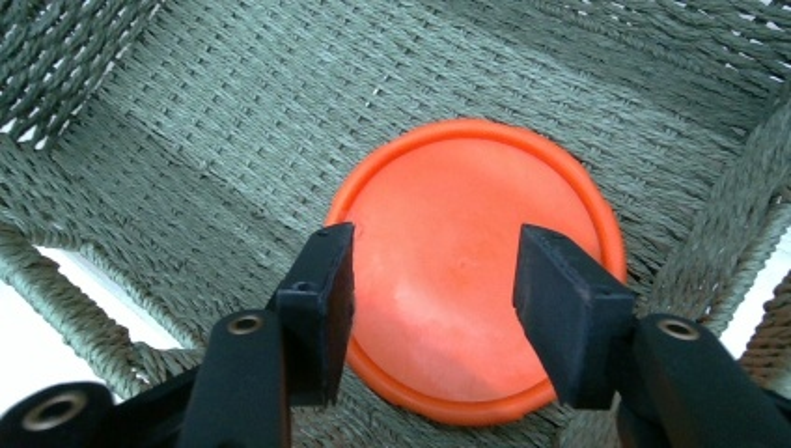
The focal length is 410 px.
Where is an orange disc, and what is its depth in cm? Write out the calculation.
Location: (472, 271)
Endpoints: (457, 120), (503, 423)
Size in pixels = √((503 - 457)² + (423 - 120)²) = 306 px
Physical size ≈ 15.0 cm
Depth = focal length · physical size / size in pixels = 410 · 15.0 / 306 = 20.1 cm
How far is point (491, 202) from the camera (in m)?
0.207
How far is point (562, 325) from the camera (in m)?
0.079
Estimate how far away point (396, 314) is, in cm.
20.6
